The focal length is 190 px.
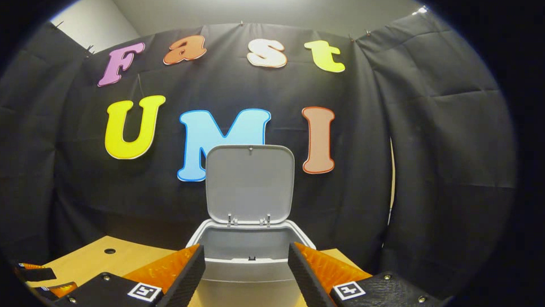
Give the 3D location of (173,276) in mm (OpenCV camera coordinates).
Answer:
(-60, 87, 75)

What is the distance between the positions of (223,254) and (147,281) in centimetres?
37.8

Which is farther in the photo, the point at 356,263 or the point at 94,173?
the point at 356,263

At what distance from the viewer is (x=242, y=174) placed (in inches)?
14.99

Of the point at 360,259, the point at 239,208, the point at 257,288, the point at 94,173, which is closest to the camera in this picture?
the point at 257,288

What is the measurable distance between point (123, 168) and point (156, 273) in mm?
727

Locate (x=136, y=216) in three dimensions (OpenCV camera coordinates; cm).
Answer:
(-55.9, 29.1, 55.2)

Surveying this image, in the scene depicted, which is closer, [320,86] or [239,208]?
[239,208]

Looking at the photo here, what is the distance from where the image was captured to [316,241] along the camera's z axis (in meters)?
0.729

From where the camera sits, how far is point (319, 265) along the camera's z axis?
0.103 meters

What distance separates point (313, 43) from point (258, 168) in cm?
88.7

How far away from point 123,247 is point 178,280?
0.812 m

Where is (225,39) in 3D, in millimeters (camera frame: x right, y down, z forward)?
(-206, -670, 732)

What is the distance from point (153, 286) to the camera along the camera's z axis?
0.053m

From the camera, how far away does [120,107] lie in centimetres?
56.8

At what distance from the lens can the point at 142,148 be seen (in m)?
0.572

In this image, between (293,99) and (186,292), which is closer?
(186,292)

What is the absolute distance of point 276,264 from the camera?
20.4 centimetres

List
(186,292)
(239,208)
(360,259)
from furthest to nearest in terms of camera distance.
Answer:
(360,259), (239,208), (186,292)

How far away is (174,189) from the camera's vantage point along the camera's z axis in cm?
59.7

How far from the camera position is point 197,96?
25.71 inches

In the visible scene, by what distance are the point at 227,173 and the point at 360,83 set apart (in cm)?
83.1

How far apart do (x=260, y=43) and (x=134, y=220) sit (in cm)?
111.2
